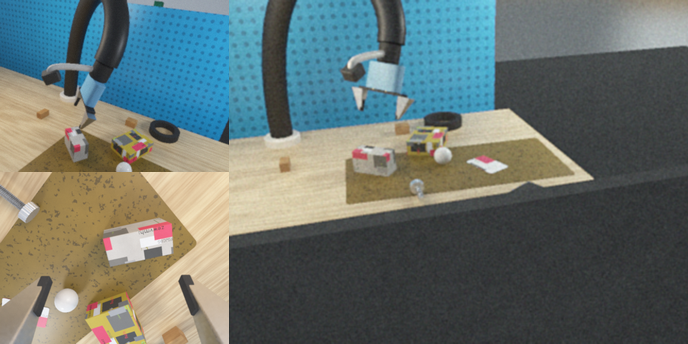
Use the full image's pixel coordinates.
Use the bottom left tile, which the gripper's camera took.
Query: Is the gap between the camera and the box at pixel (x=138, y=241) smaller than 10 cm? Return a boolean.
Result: false
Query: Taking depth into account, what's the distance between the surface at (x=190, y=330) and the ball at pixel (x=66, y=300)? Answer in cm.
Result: 27.8 cm
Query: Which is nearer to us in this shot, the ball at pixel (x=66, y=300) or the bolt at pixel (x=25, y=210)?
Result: the bolt
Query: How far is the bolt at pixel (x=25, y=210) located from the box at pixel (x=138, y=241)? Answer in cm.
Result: 15.2 cm
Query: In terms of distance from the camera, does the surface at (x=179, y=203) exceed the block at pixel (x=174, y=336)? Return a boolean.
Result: false
